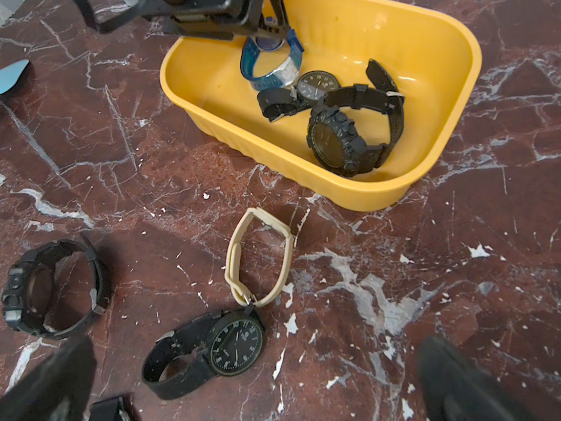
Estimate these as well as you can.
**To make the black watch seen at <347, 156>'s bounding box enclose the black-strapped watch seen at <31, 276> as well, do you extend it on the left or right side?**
left

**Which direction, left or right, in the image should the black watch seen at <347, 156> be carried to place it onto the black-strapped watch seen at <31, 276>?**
left

